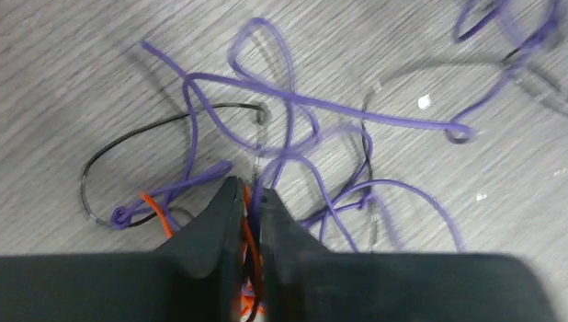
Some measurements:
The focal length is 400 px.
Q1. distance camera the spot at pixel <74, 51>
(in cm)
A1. ~12.2 cm

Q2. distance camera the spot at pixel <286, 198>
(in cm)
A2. ~16.4 cm

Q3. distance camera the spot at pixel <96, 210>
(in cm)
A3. ~13.9 cm

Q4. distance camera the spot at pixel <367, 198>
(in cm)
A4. ~17.8 cm

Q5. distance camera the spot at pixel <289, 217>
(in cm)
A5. ~10.6 cm

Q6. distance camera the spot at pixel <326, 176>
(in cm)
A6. ~16.8 cm

